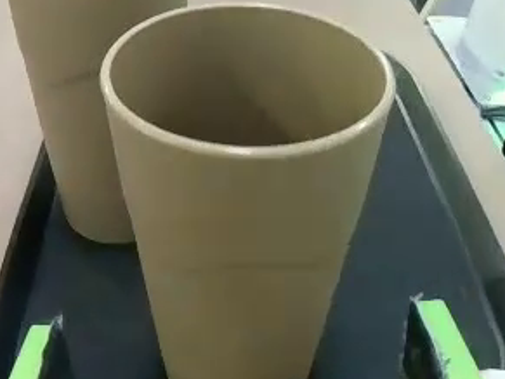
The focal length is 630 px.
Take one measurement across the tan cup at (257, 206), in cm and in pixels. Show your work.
True size ≈ 7.1 cm
Endpoints: (136, 231), (368, 184)
Size in pixels = sqrt((368 - 136)^2 + (231 - 184)^2) = 237 px
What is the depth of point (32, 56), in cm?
26.2
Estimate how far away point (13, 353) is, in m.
0.266
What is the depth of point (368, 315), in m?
0.298
